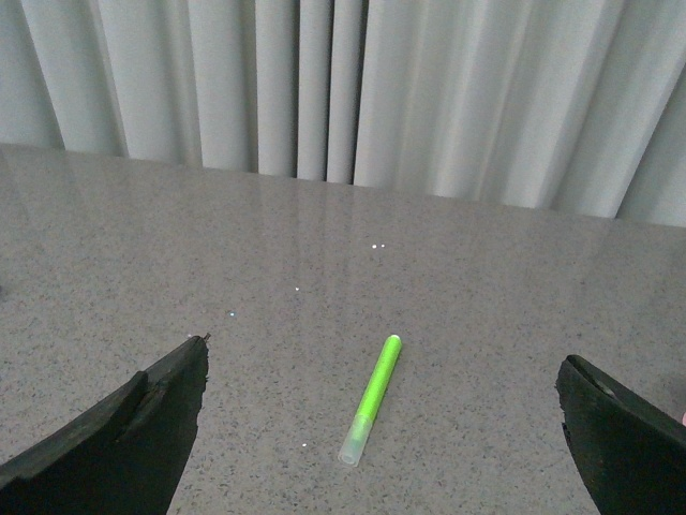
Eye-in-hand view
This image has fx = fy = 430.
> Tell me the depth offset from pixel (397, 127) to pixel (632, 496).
-60.7 cm
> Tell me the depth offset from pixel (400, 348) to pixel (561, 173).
30.1 cm
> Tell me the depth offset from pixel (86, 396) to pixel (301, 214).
29.1 cm
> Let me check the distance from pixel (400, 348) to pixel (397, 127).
41.7 cm
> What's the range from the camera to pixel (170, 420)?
8.3 cm
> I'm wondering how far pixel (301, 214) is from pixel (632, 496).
57.6 cm
